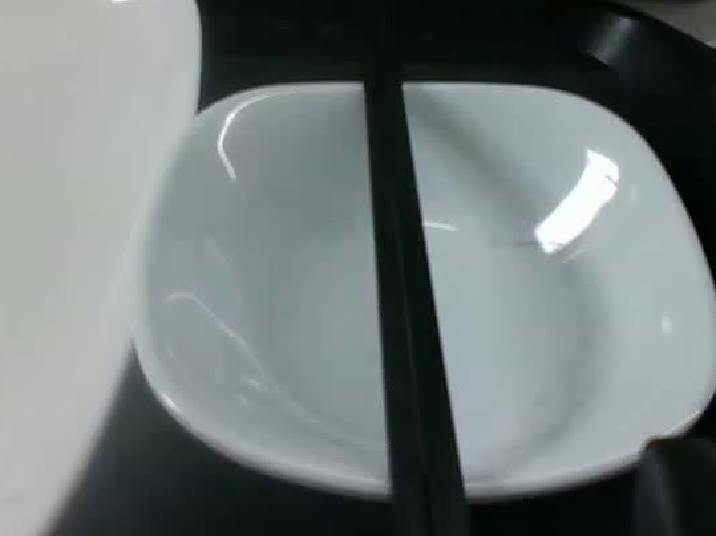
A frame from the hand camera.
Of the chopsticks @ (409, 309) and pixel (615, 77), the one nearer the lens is the chopsticks @ (409, 309).
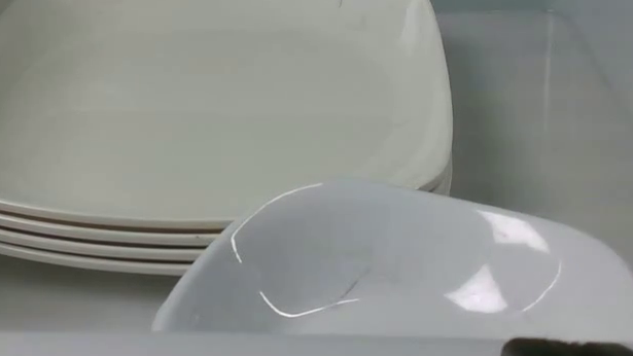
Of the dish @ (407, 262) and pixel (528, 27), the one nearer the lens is the dish @ (407, 262).
